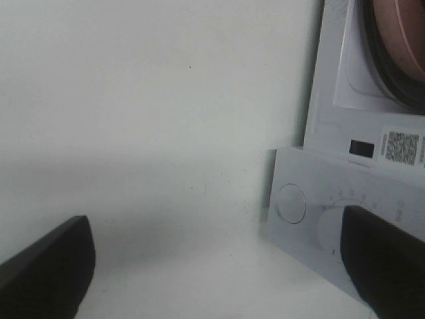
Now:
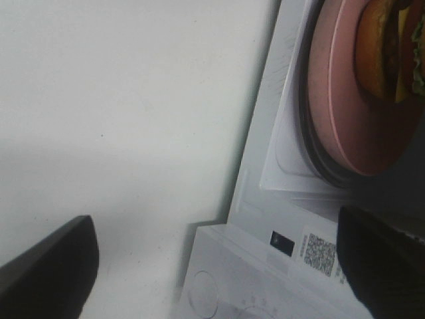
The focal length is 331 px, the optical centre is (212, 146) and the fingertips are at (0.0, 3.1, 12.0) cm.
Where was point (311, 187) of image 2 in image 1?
[384, 105]
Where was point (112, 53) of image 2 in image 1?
out of view
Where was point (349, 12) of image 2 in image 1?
out of view
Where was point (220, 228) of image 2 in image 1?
[298, 148]
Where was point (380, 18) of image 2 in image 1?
out of view
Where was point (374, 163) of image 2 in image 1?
out of view
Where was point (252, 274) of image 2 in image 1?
[337, 173]
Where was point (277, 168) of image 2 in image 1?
[349, 88]
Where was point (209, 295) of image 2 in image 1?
[296, 202]
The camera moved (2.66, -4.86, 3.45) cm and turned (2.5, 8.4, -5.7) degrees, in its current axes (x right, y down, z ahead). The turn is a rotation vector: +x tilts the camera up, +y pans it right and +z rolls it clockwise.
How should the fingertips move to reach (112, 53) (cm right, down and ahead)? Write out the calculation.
Match in image 1: out of view, so can't triangulate
Estimated depth ≈ 23.3 cm
Right of the camera = (x - centre x) * depth / focal length = (112 - 212) * 23.3 / 331 = -7.0 cm
Down from the camera = (y - centre y) * depth / focal length = (53 - 146) * 23.3 / 331 = -6.5 cm
From the fingertips = (right, down, depth) - fingertips = (-7.0, -6.5, 23.3) - (0.0, 3.1, 12.0) = (-7.0, -9.6, 11.3) cm
Would the fingertips close on that exact spot? no
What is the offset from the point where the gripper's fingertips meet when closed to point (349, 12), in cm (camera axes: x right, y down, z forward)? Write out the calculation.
Match in image 1: out of view, so can't triangulate
Estimated depth ≈ 29.4 cm
Right of the camera ≈ 12.0 cm
Down from the camera ≈ -11.8 cm
From the fingertips = (right, down, depth) - fingertips = (12.0, -11.8, 29.4) - (0.0, 3.1, 12.0) = (12.0, -14.9, 17.4) cm
Would the fingertips close on that exact spot? no
